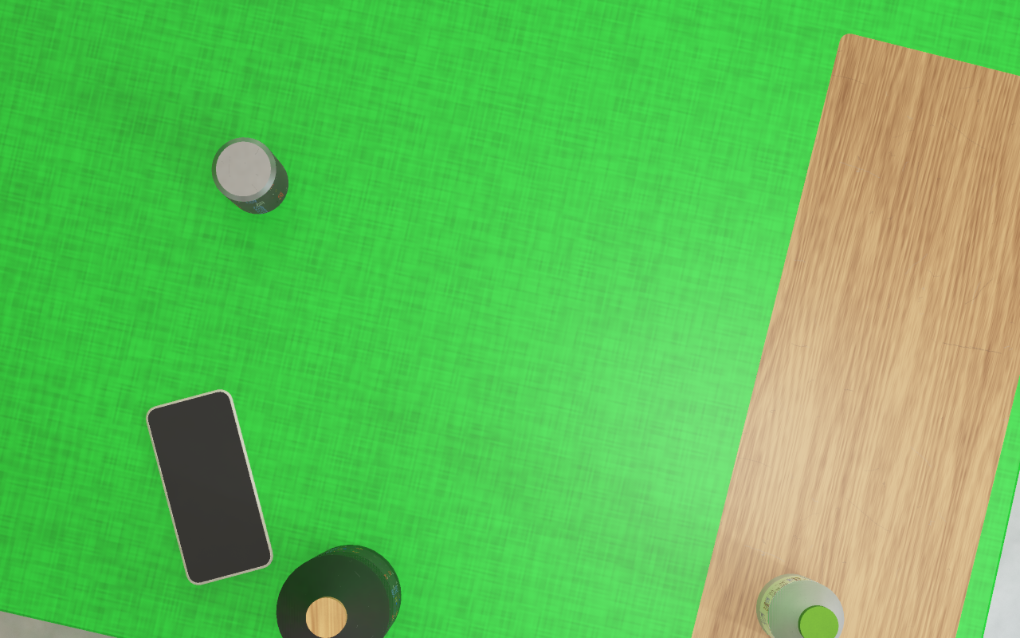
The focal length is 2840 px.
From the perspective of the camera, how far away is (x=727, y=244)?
2458 millimetres

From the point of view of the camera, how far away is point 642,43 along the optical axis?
2.466 metres

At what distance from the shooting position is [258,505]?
8.011ft

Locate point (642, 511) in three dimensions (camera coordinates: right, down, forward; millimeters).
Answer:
(114, 166, 2448)

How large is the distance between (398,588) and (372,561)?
0.093 m

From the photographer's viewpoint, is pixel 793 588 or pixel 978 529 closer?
pixel 793 588

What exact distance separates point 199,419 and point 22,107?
1.023 ft

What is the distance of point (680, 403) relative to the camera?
8.045ft

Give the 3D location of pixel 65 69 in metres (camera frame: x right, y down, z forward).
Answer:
(-0.385, -0.216, 2.467)

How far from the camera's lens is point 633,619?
2.444 m

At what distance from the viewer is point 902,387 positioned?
2452 millimetres

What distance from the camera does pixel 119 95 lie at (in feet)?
8.089

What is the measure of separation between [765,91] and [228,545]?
607mm

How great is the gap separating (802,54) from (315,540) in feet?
1.950

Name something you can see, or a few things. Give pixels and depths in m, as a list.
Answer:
- can (249, 175): 2.327 m

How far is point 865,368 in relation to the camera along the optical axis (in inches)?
96.56
